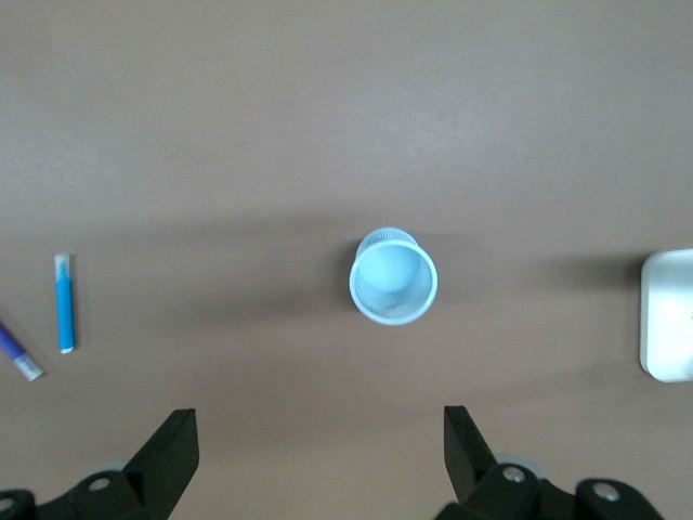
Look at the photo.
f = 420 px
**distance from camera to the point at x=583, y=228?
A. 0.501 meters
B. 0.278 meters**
A

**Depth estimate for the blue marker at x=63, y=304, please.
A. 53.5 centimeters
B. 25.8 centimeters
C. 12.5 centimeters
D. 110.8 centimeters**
A

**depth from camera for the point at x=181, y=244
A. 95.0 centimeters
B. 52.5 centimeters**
B

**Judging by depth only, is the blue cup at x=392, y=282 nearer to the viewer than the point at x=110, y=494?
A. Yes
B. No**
B

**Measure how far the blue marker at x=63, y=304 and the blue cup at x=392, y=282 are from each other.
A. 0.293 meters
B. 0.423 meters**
B

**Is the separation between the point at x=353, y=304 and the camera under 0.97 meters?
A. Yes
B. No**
A

